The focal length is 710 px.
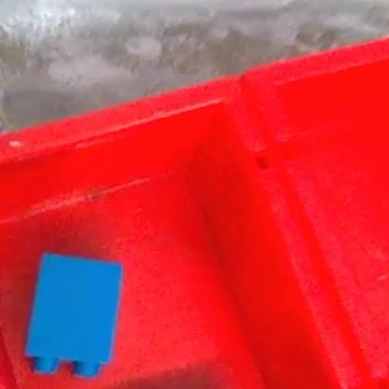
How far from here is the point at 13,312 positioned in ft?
0.977

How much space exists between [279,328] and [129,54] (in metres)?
0.151

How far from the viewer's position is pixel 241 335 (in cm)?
31.4

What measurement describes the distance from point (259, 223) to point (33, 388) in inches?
4.50

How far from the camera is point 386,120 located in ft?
1.167

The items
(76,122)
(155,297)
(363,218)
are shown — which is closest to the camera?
(76,122)

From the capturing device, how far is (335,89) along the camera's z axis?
293mm

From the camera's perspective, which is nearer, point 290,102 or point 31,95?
point 290,102

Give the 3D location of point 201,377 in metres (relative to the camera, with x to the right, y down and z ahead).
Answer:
(0.003, 0.078, 0.306)

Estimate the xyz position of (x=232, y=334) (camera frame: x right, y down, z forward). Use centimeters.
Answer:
(1.7, 6.1, 31.3)

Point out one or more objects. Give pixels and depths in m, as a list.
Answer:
- smooth-backed blue brick (75, 313): 0.272 m

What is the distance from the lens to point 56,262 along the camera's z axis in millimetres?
275

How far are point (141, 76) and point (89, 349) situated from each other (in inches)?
5.34

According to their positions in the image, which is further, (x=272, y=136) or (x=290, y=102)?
(x=290, y=102)

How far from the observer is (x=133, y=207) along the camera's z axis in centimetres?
31.9

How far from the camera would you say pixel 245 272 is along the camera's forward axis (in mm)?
295

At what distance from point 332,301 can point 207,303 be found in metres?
0.081

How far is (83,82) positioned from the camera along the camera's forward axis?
334 millimetres
